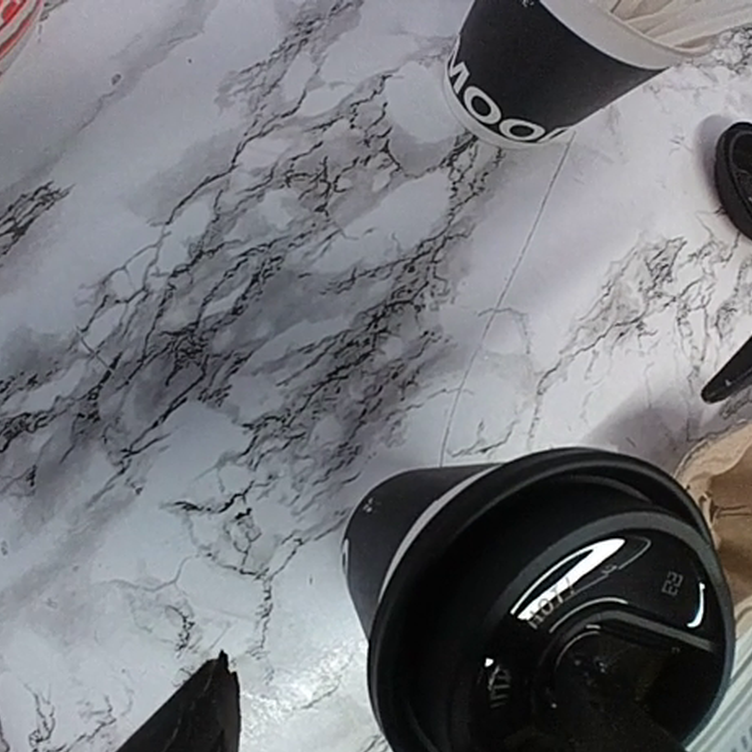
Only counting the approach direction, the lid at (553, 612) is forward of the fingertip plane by 6mm.
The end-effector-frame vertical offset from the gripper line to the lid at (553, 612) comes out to 13mm up.
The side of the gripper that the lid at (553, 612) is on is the right.
